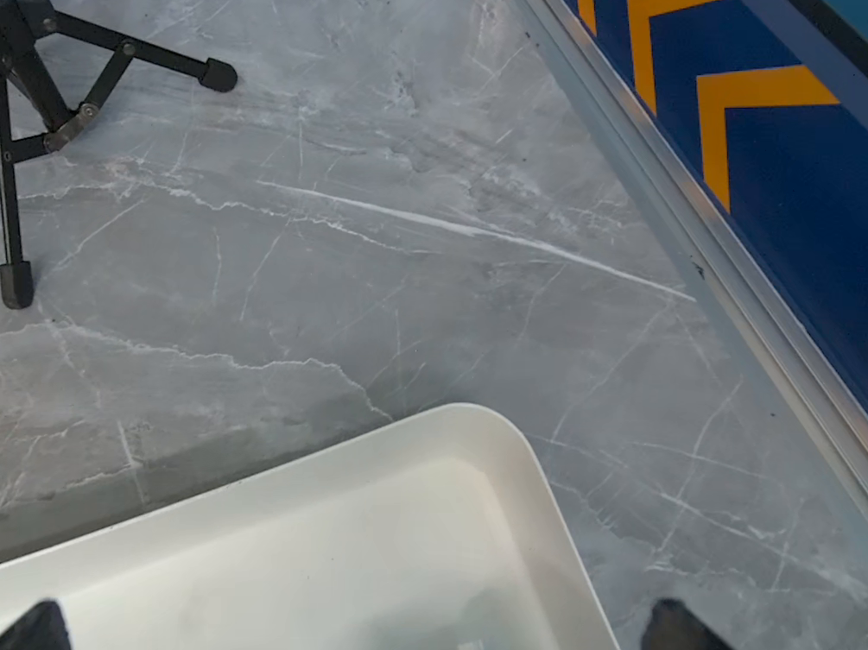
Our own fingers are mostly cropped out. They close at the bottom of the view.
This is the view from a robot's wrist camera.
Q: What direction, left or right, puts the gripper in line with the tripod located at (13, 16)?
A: Looks like left.
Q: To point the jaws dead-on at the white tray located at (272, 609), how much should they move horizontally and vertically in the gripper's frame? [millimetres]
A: It's 33mm left and 112mm down.
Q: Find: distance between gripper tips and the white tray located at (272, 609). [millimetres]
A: 146mm, roughly.
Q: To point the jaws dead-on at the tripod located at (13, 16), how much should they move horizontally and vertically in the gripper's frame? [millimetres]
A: You'd move 156mm left and 78mm up.
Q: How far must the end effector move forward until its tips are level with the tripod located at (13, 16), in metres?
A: The tripod located at (13, 16) is 0.223m ahead.
